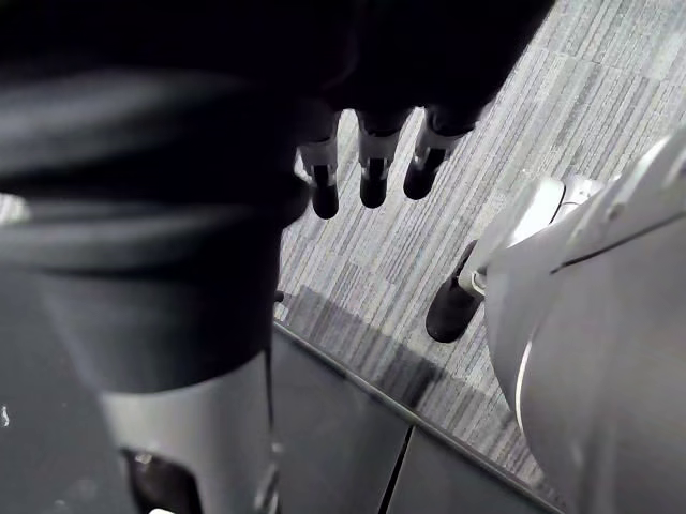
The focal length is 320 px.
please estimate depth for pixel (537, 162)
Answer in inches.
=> ~21.0 in
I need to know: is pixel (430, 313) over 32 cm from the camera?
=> yep
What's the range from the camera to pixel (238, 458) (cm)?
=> ~6.4 cm
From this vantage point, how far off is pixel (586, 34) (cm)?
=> ~50.8 cm
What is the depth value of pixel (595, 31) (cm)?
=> ~50.4 cm
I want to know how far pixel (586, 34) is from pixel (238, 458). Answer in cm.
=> ~74.2 cm
